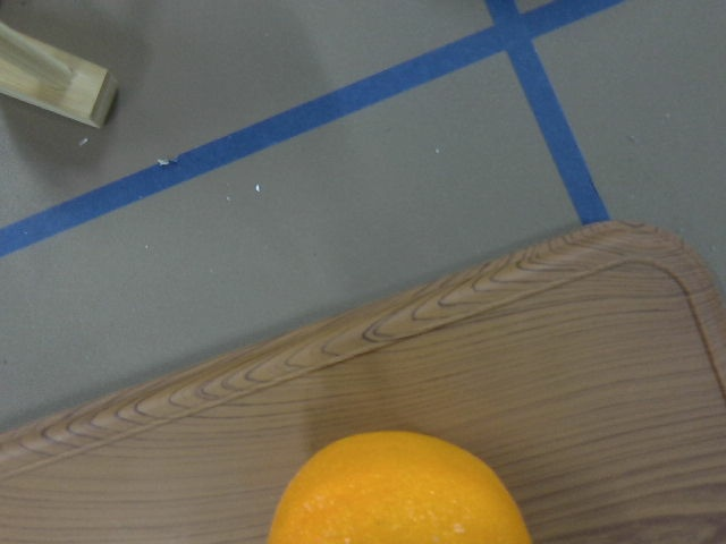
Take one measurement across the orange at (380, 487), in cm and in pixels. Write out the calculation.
True span ≈ 6.2 cm
Edges: (287, 487), (505, 487)
Span in the image = 505 - 287 = 218 px
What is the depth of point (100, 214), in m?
0.195
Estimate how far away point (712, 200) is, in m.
0.187
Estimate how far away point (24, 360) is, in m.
0.194
